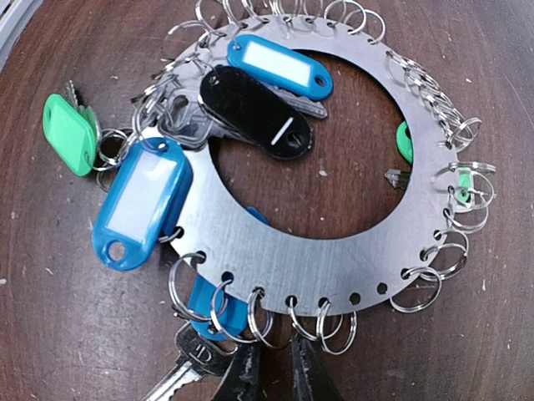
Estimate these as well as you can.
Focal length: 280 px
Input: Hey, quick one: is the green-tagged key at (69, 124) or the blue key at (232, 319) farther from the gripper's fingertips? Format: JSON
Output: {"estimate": "green-tagged key"}
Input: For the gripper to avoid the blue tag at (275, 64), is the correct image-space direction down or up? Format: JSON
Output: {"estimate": "down"}
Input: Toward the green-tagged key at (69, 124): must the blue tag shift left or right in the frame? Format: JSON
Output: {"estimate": "left"}
